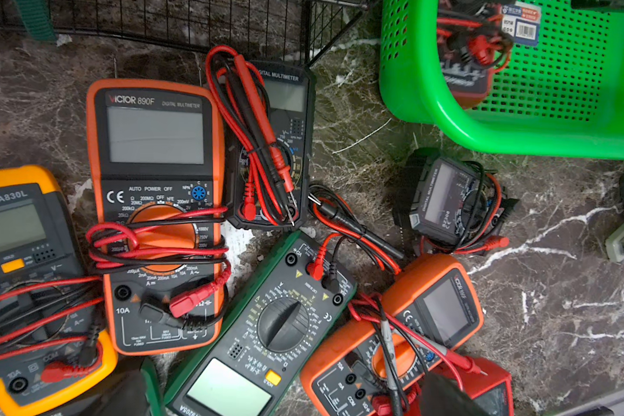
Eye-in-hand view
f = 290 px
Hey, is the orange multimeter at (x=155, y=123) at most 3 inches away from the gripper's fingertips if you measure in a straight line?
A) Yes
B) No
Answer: B
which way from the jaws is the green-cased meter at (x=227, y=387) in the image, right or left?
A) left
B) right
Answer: A
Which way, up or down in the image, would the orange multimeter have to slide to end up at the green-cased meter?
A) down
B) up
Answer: A
